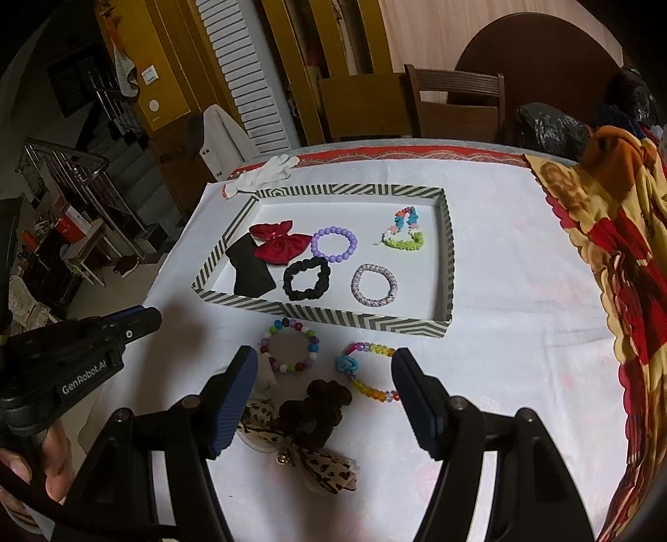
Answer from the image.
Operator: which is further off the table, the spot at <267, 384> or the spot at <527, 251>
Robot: the spot at <267, 384>
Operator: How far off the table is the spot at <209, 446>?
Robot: 7.2 inches
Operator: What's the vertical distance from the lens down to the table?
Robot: 9.9 inches
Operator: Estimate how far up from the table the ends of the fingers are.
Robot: 5.1 inches
